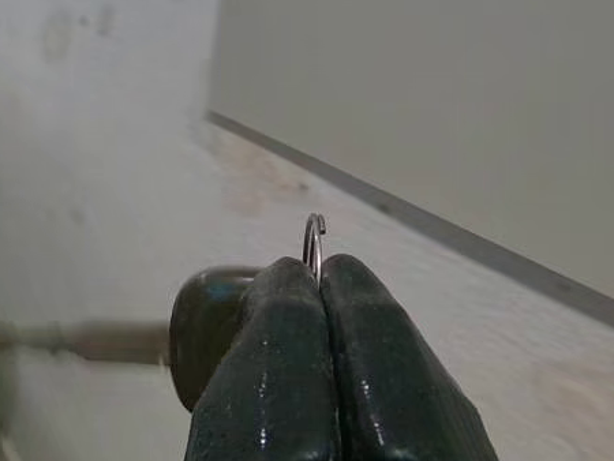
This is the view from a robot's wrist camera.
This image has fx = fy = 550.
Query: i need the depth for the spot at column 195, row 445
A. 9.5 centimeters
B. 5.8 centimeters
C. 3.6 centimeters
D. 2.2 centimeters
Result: B
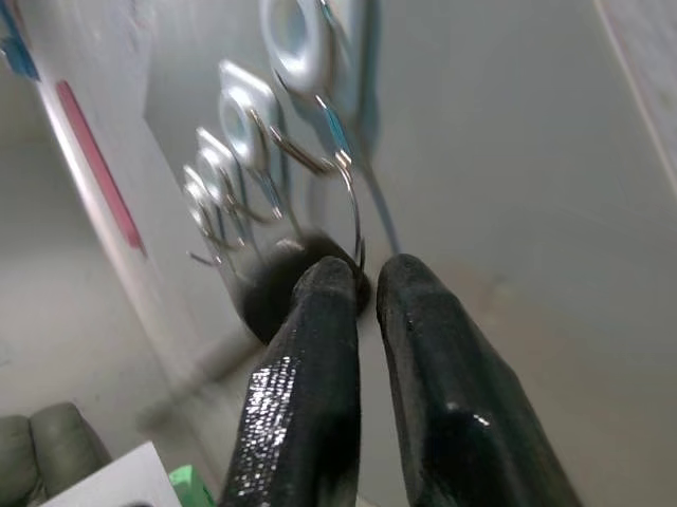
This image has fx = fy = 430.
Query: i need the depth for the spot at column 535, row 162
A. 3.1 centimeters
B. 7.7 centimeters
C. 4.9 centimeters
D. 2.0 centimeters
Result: B
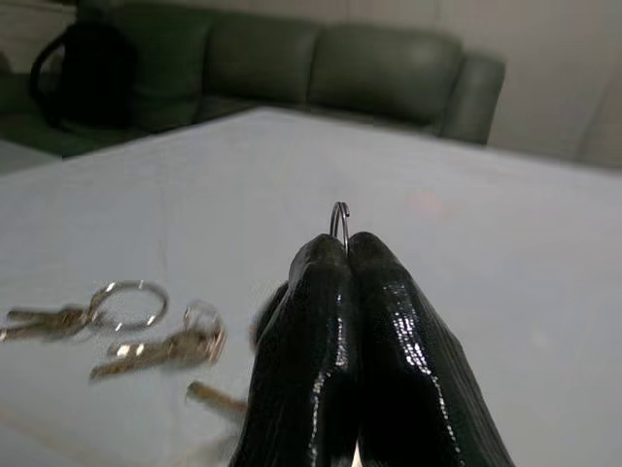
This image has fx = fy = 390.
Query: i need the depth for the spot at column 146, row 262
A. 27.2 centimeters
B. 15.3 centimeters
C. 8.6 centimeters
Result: A
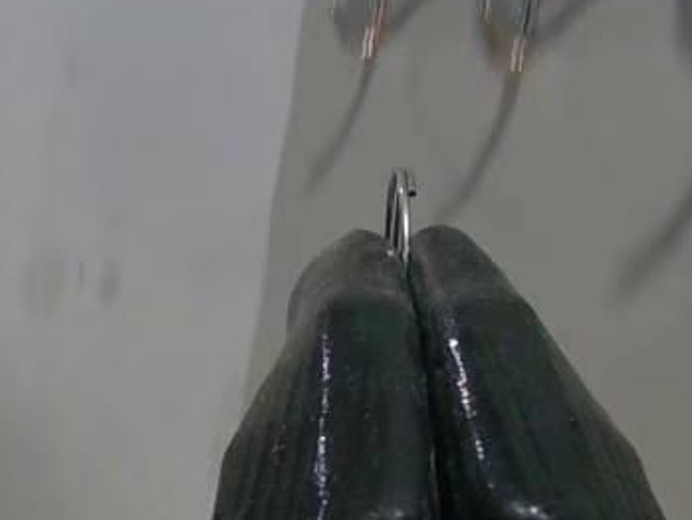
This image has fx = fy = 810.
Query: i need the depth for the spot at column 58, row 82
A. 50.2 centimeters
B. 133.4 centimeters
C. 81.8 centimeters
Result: A
